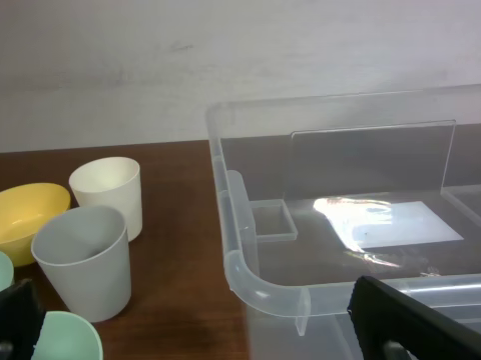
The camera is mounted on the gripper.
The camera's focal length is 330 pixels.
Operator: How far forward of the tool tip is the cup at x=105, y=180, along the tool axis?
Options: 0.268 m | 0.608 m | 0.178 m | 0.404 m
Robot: 0.268 m
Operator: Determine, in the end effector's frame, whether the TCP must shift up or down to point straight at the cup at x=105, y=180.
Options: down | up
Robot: down
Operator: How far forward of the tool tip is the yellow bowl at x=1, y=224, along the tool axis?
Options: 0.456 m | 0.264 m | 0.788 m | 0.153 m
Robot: 0.264 m
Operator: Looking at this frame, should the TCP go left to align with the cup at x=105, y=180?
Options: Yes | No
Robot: Yes
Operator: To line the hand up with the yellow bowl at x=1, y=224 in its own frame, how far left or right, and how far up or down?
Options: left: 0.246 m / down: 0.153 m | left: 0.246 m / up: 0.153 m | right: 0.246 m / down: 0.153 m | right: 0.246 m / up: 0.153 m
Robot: left: 0.246 m / down: 0.153 m
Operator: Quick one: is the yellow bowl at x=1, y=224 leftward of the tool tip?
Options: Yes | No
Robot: Yes
